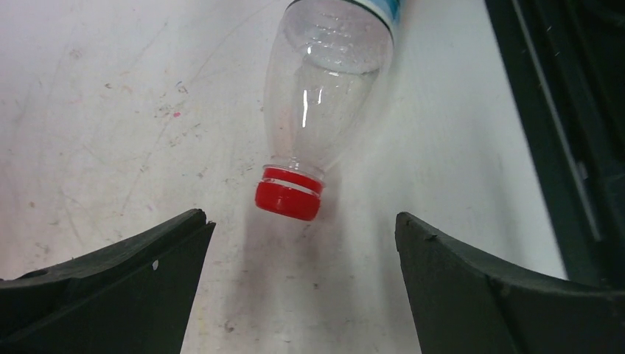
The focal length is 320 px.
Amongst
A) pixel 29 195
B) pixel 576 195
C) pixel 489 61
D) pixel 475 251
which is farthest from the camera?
pixel 29 195

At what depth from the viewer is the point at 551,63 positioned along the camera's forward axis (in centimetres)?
17.9

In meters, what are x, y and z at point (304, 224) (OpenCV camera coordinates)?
(-0.004, 0.025, 0.187)

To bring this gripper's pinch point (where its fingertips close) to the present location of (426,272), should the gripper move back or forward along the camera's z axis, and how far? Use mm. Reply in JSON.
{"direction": "back", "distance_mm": 41}

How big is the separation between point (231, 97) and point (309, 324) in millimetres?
154

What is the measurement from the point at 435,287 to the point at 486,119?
12.2 cm

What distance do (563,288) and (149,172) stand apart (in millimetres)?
228

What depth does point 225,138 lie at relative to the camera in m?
0.214

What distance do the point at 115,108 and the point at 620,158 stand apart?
1.049 ft

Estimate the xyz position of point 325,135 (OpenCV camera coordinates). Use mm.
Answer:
(7, -23, 162)

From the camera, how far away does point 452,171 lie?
177 mm

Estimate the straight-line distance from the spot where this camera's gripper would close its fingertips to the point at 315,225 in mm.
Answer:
38

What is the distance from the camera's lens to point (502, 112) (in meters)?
0.180

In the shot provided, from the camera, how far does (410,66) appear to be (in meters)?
0.199

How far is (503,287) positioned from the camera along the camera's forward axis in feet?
0.216

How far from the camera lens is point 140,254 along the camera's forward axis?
9.0 cm

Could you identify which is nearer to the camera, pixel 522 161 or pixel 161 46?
pixel 522 161

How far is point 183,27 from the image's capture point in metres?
0.250

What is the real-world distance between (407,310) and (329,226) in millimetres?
60

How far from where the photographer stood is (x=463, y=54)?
0.637 ft

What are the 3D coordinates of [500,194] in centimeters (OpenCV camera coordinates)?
(10.1, 0.7, 16.9)

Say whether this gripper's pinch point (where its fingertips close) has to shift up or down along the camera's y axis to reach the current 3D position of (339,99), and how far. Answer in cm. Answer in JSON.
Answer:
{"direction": "up", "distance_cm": 5.9}

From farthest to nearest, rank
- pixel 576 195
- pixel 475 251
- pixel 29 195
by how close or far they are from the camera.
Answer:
pixel 29 195, pixel 576 195, pixel 475 251

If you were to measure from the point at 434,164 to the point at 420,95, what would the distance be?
4.4 centimetres

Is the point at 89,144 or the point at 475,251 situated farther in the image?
the point at 89,144

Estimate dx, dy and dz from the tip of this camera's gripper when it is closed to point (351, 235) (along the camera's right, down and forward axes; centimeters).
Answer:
(2.8, 1.4, 3.0)

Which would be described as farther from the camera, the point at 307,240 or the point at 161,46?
the point at 161,46
